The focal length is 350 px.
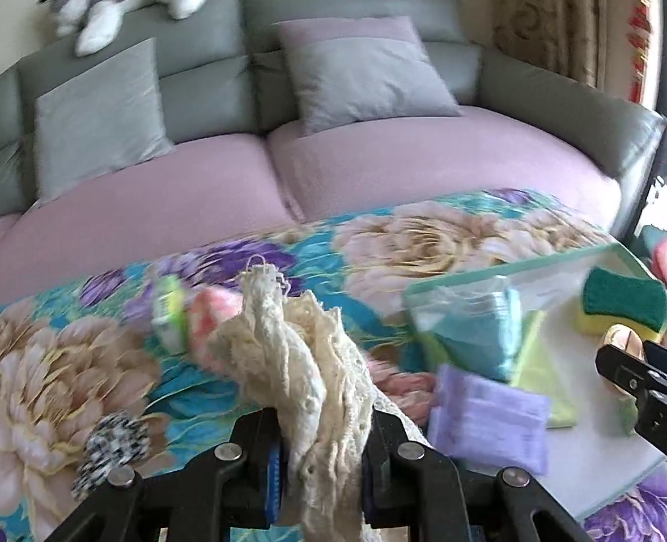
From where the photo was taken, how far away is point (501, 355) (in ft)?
0.701

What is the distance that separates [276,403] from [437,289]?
23.6 centimetres

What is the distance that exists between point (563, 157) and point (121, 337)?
0.893 metres

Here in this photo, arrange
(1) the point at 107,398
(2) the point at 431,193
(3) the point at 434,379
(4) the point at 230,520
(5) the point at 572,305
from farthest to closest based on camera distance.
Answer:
(2) the point at 431,193, (5) the point at 572,305, (1) the point at 107,398, (3) the point at 434,379, (4) the point at 230,520

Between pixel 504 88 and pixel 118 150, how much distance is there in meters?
1.131

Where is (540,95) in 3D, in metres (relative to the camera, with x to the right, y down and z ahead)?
(0.626, -0.536, 0.816)

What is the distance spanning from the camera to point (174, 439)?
0.749ft

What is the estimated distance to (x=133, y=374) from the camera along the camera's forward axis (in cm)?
27.9

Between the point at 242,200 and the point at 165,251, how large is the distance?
6.23 inches

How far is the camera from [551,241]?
39.2 cm

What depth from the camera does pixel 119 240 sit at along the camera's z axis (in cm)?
46.7

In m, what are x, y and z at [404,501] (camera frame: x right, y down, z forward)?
(0.017, 0.051, 0.065)

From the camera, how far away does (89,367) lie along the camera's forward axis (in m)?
0.283

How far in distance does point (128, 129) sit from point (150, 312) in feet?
2.001

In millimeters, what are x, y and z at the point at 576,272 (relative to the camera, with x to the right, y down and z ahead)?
(277, -4, 328)

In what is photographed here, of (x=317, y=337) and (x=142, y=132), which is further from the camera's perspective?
(x=142, y=132)

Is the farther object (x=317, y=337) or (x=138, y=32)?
(x=138, y=32)

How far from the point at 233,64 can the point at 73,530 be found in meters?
1.069

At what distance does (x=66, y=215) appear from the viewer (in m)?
0.557

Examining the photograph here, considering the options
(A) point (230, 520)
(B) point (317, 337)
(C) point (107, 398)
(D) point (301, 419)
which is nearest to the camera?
(A) point (230, 520)

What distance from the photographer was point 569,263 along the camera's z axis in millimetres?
322

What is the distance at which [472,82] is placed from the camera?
0.991 metres

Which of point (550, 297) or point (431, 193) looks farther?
point (431, 193)
